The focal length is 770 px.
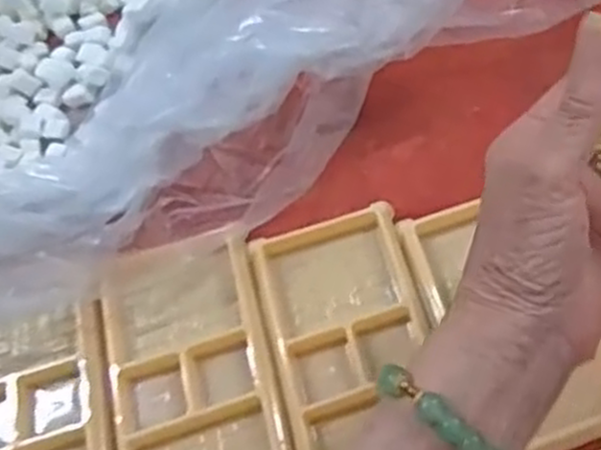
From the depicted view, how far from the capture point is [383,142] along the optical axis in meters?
0.45

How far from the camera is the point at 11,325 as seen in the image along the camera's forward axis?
431 millimetres

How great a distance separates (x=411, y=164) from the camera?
17.42 inches

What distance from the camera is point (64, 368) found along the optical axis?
421 mm

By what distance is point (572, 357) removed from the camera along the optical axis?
283 mm

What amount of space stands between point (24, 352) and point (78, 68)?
0.17m

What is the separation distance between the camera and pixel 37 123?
0.49m

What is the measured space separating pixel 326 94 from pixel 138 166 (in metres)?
0.12

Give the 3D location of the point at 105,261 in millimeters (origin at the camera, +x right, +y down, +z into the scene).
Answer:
(-96, 16, 429)

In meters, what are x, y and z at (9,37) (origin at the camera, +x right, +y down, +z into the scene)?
(-0.181, -0.123, 0.526)

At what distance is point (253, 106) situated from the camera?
0.44 meters

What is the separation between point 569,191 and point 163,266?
239mm

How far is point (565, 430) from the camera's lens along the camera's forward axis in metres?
0.36

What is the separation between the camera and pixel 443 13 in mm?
421

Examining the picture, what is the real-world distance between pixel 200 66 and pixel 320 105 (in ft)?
0.25

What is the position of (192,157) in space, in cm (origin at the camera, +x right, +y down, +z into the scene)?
(-5.6, -3.9, 44.0)
